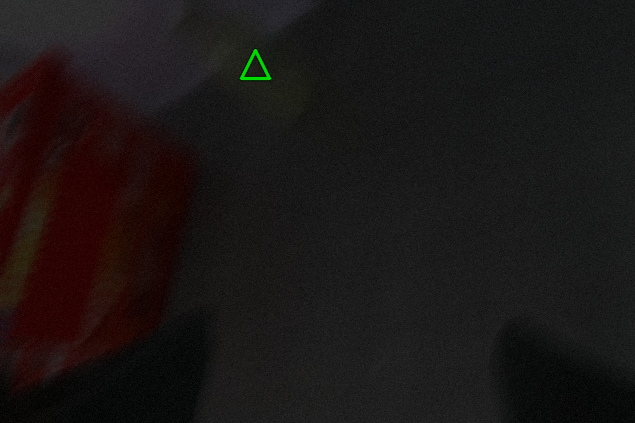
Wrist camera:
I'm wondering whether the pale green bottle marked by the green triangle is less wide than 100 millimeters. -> yes
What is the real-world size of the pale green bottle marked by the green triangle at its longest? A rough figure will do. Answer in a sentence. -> At full length, the pale green bottle marked by the green triangle measures close to 185 millimeters.
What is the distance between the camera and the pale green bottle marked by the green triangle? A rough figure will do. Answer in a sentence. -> Looking through the camera, the pale green bottle marked by the green triangle is about 575 millimeters away.
